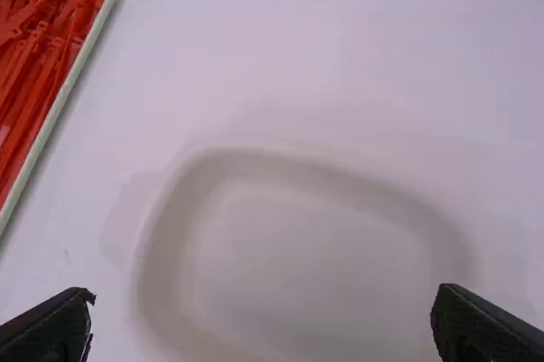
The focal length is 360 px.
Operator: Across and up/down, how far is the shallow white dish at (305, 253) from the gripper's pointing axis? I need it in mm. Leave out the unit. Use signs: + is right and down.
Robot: 28, 77
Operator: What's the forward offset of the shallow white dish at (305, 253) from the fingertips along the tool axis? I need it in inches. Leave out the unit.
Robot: 4.7
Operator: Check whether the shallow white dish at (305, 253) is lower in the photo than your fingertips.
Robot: no
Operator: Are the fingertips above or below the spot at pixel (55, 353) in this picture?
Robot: above
